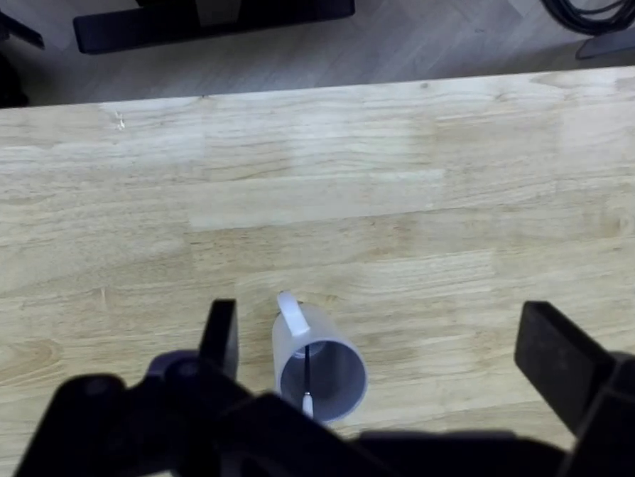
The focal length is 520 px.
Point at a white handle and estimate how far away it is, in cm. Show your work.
Pixel: (290, 311)
Edges: (281, 292), (302, 333)
Size in the image = sqrt((302 - 281)**2 + (333 - 292)**2) = 46 px
True size ~ 4.3 cm
Distance = focal length * true size / size in the image = 520 * 4.3 / 46 = 48.6 cm
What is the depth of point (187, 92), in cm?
124.2
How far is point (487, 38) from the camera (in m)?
1.29
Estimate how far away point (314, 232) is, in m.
0.57
